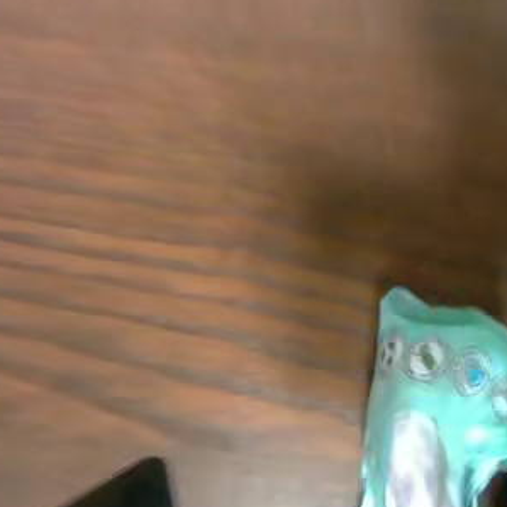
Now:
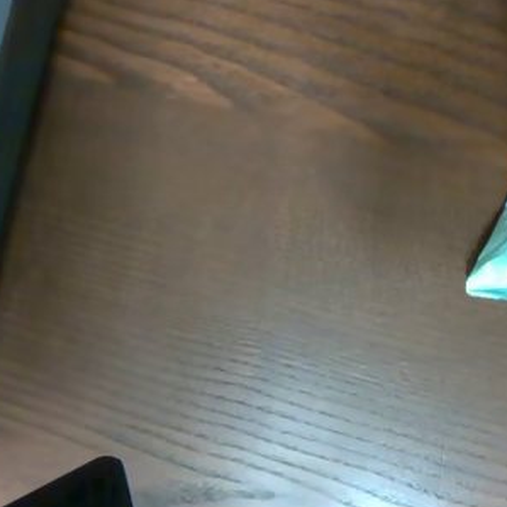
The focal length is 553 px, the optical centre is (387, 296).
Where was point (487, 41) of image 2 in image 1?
[305, 288]
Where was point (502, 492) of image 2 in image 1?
out of view
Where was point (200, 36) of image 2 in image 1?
out of view
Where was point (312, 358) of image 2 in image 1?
out of view
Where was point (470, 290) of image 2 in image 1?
out of view
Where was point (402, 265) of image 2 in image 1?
out of view
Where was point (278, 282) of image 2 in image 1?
out of view
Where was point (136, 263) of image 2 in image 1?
out of view
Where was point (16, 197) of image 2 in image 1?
out of view
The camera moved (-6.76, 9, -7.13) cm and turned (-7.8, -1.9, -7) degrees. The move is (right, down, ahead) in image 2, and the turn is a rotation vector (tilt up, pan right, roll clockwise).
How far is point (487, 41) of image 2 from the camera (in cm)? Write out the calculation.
In image 1: (305, 288)
Lens distortion: small
With the camera's turn undone = (305, 288) rotated by (7.8, 1.9, 7) degrees = (329, 204)
Shift in y = 204 − 41 = 163 px
Pixels from centre = 204 − 296 = -92 px
Depth = (focal length × move down − pixels from centre × move ahead) ÷ shift = (553 × 9 − (-92) × (-7.13)) ÷ 163 = (4977 − 655.96) ÷ 163 = 4321.04 ÷ 163 = 26.5 cm
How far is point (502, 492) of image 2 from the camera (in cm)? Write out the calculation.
In image 1: out of view, so can't triangulate
Depth by eye ≈ 27.3 cm
